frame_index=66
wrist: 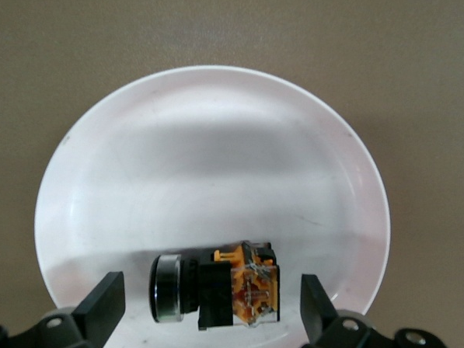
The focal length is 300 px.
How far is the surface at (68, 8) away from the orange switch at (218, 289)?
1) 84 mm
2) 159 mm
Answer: 2) 159 mm
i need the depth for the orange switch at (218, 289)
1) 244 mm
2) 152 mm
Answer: 2) 152 mm
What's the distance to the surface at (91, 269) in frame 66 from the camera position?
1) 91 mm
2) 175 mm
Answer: 2) 175 mm
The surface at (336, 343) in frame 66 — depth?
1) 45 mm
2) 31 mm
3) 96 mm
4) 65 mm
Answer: 3) 96 mm
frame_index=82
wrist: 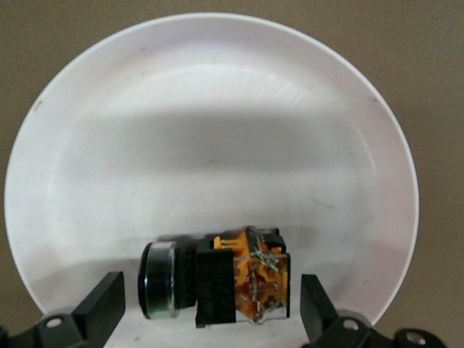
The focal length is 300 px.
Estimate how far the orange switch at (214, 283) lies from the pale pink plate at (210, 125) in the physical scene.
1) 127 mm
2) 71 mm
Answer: 2) 71 mm
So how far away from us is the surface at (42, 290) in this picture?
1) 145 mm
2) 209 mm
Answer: 1) 145 mm
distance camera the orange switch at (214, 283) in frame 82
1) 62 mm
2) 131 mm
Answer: 2) 131 mm
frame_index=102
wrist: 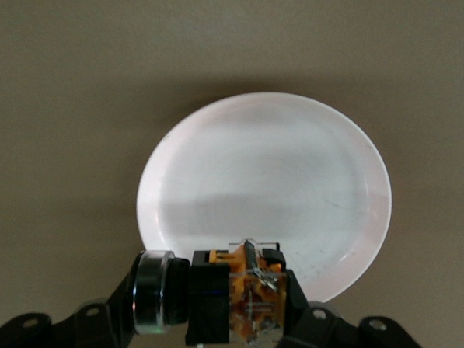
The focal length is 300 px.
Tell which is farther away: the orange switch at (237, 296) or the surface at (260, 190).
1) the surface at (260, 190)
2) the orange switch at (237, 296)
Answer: 1) the surface at (260, 190)
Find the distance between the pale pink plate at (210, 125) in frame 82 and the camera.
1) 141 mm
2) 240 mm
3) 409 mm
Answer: 1) 141 mm
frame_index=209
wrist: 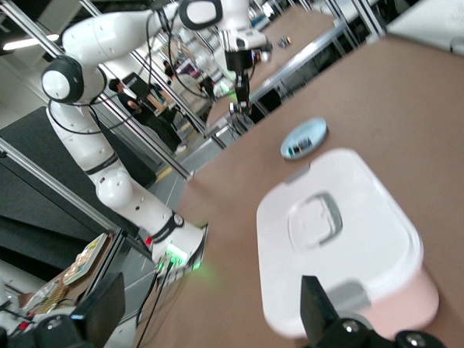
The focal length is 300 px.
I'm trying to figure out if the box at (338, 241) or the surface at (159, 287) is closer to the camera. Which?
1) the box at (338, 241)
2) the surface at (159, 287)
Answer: 1) the box at (338, 241)
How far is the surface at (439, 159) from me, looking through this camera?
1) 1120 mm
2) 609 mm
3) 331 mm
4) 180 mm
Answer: 2) 609 mm
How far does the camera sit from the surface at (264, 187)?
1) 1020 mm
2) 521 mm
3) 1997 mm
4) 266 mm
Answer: 1) 1020 mm
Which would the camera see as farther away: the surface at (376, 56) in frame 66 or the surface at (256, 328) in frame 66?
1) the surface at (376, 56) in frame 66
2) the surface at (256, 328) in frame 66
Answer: 2) the surface at (256, 328) in frame 66
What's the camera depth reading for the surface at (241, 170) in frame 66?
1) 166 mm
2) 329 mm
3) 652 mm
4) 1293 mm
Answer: 1) 166 mm
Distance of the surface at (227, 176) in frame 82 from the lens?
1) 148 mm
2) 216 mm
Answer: 1) 148 mm
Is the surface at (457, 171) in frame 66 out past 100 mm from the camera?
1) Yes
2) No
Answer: 1) Yes
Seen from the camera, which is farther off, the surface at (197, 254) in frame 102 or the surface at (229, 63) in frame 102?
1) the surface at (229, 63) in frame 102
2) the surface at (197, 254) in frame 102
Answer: 1) the surface at (229, 63) in frame 102
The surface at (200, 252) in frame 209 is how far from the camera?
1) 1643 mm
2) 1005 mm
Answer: 2) 1005 mm
